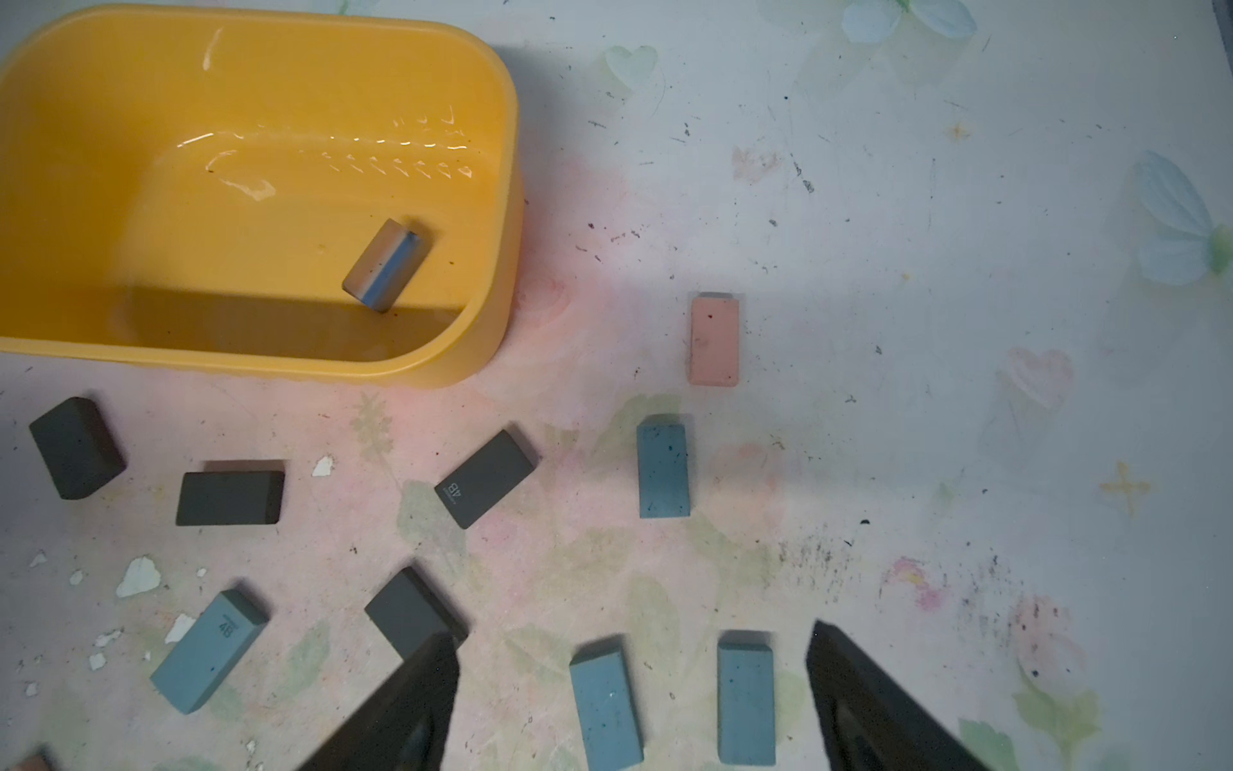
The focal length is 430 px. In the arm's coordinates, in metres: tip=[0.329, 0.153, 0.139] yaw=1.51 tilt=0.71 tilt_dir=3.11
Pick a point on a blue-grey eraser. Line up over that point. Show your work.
Blue-grey eraser: at (203, 656)
Where the gripper would land: (629, 572)
Gap right in the image ≈ -0.200 m
Gap up in the image ≈ -0.036 m
Image right, in the arm's axes = (cos(yaw), sin(yaw)) = (cos(1.51), sin(1.51)) = (0.061, 0.998)
Image up, in the arm's axes = (-sin(yaw), cos(yaw)) = (-0.998, 0.061)
Move = gap right × image right + gap up × image up = -0.200 × (0.061, 0.998) + (-0.036) × (-0.998, 0.061) = (0.024, -0.202) m
New position = tip + move = (0.329, 0.153) + (0.024, -0.202) = (0.353, -0.049) m
Distance to move = √(0.024² + (-0.202)²) = 0.203 m
Lined up before moving (within 0.02 m)? 0.203 ≥ 0.02, so no
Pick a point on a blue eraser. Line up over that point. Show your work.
Blue eraser: at (747, 662)
Where the gripper would land: (629, 572)
Gap right in the image ≈ 0.055 m
Gap up in the image ≈ -0.036 m
Image right, in the arm's axes = (cos(yaw), sin(yaw)) = (cos(1.51), sin(1.51)) = (0.061, 0.998)
Image up, in the arm's axes = (-sin(yaw), cos(yaw)) = (-0.998, 0.061)
Move = gap right × image right + gap up × image up = 0.055 × (0.061, 0.998) + (-0.036) × (-0.998, 0.061) = (0.039, 0.053) m
New position = tip + move = (0.329, 0.153) + (0.039, 0.053) = (0.368, 0.206) m
Distance to move = √(0.039² + 0.053²) = 0.066 m
Lined up before moving (within 0.02 m)? 0.066 ≥ 0.02, so no
